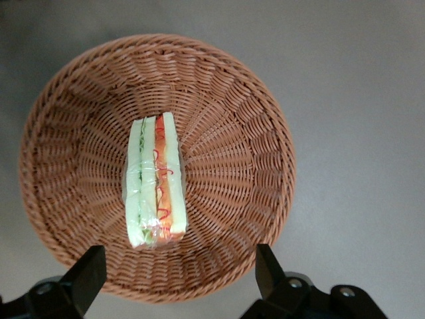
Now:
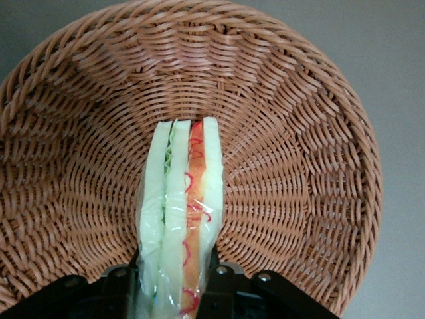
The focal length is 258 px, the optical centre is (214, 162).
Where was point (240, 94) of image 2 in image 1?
[187, 91]
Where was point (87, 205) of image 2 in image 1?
[96, 184]
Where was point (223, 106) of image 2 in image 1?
[177, 101]
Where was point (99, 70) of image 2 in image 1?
[87, 92]
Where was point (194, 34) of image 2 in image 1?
[144, 58]
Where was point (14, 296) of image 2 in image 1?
[59, 244]
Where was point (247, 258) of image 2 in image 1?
[213, 206]
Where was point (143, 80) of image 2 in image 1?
[119, 93]
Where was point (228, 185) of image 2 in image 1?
[189, 156]
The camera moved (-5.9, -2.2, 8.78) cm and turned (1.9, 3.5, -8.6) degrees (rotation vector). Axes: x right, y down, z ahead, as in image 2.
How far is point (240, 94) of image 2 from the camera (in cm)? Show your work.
Match in image 1: (187, 91)
Lens distortion: small
With the camera's turn undone = (187, 91) rotated by (-1.9, -3.5, 8.6) degrees = (182, 95)
Disparity in x = 182 - 240 = -58 px
Pixels from centre = 182 - 214 = -32 px
Depth = (focal length · move right - pixels from centre · move ahead) / disparity = (258 · (-5.9) - (-32) · 8.78) / (-58) = (-1522.2 - (-280.96)) / (-58) = -1241.24 / (-58) = 21.4 cm
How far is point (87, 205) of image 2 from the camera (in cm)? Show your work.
Match in image 1: (96, 184)
Lens distortion: small
With the camera's turn undone = (96, 184) rotated by (-1.9, -3.5, 8.6) degrees = (73, 174)
Disparity in y = 174 - 205 = -31 px
Pixels from centre = 174 - 162 = 12 px
Depth = (focal length · move down - pixels from centre · move ahead) / disparity = (258 · (-2.2) - 12 · 8.78) / (-31) = (-567.6 - 105.36) / (-31) = -672.96 / (-31) = 21.7 cm
